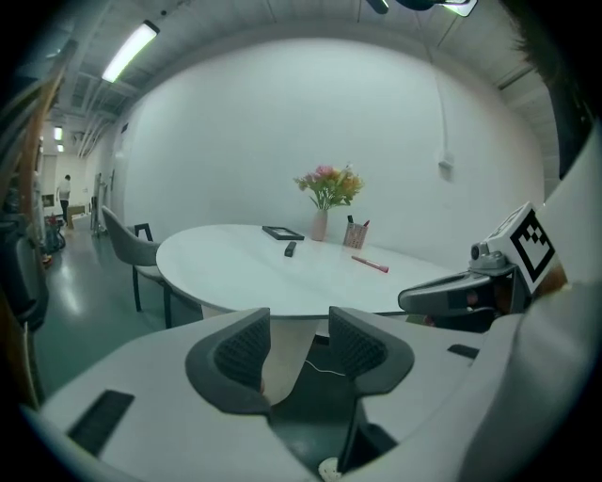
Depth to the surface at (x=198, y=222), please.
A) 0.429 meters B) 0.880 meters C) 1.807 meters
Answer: B) 0.880 meters
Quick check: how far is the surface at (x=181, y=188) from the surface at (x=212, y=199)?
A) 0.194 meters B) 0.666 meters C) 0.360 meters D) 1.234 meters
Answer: C) 0.360 meters
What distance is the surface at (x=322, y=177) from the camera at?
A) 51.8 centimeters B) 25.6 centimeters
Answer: A) 51.8 centimeters
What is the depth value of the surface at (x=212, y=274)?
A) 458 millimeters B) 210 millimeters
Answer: B) 210 millimeters
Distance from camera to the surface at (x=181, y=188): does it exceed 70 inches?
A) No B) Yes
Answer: A) No
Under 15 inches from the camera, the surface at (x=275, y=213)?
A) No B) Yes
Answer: A) No
